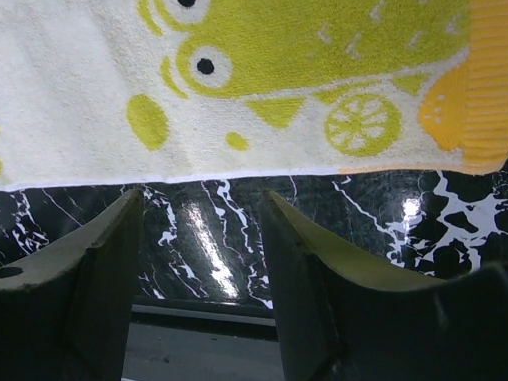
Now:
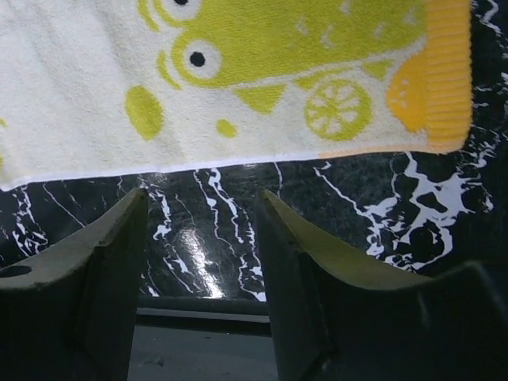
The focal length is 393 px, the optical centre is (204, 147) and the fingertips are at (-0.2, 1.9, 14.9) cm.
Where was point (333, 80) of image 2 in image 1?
[359, 94]
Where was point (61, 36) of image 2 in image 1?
[55, 39]
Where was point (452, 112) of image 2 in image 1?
[494, 131]
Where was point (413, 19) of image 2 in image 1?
[456, 28]
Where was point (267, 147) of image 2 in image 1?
[282, 161]
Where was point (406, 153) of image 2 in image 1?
[437, 171]
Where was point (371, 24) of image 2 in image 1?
[406, 33]
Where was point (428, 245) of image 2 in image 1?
[453, 264]
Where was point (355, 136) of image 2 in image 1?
[380, 152]
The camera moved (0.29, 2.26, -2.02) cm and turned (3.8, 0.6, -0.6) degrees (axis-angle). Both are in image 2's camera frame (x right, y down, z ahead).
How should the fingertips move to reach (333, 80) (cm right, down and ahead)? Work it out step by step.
In image 1: (359, 94)
Lens distortion: small
Without the rotation = (359, 94) rotated by (-3.8, -0.6, 0.6) degrees = (354, 122)
Shift in y = 122 - 80 = 42 px
Pixels from centre = 122 - 147 = -25 px
Depth = (focal length * move down - pixels from centre * move ahead) / shift = (393 * 2.26 - (-25) * (-2.02)) / 42 = (888.18 - 50.5) / 42 = 837.68 / 42 = 19.9 cm
Right of the camera = (x - centre x) * depth / focal length = (333 - 204) * 19.9 / 393 = 6.5 cm
Down from the camera = (y - centre y) * depth / focal length = (80 - 147) * 19.9 / 393 = -3.4 cm
From the fingertips = (right, down, depth) - fingertips = (6.5, -3.4, 19.9) - (-0.2, 1.9, 14.9) = (6.7, -5.3, 5.0) cm
Would the fingertips close on that exact spot? no
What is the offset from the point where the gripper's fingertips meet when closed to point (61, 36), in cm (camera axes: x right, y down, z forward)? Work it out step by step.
In image 1: (55, 39)
Lens distortion: small
Without the rotation = (55, 39) rotated by (-3.8, -0.6, 0.6) degrees = (54, 65)
Shift in y = 65 - 36 = 29 px
Pixels from centre = 65 - 147 = -82 px
Depth = (focal length * move down - pixels from centre * move ahead) / shift = (393 * 2.26 - (-82) * (-2.02)) / 29 = (888.18 - 165.64) / 29 = 722.54 / 29 = 24.9 cm
Right of the camera ~ -9.2 cm
Down from the camera ~ -7.1 cm
From the fingertips = (right, down, depth) - fingertips = (-9.2, -7.1, 24.9) - (-0.2, 1.9, 14.9) = (-9.0, -9.0, 10.0) cm
Would the fingertips close on that exact spot? no
